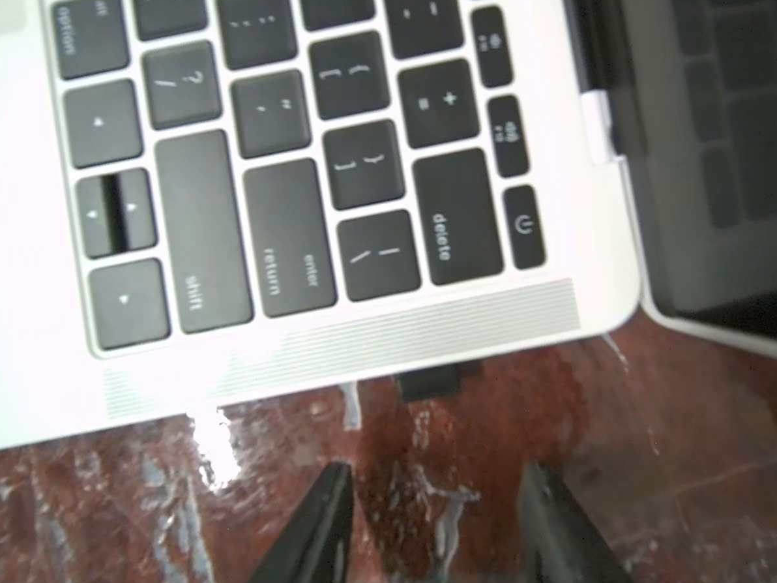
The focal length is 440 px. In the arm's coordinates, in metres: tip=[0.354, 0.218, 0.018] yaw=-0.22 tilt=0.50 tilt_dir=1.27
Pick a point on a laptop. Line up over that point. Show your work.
Laptop: at (261, 122)
Going straight down, the gripper lands at: (436, 465)
Error right in the picture: about -0.040 m
Error up in the picture: about 0.074 m
Picture right, in the arm's axes = (cos(yaw), sin(yaw)) = (cos(-0.22), sin(-0.22)) = (0.976, -0.218)
Picture up, in the arm's axes = (-sin(yaw), cos(yaw)) = (0.218, 0.976)
Move = error right * picture right + error up * picture up = -0.040 * (0.976, -0.218) + 0.074 * (0.218, 0.976) = (-0.023, 0.081) m
Target = tip + move = (0.354, 0.218) + (-0.023, 0.081) = (0.331, 0.299) m
Length of the move = sqrt((-0.023)^2 + 0.081^2) = 0.084 m
Already lined up (within 0.02 m)? 0.084 >= 0.02, so no
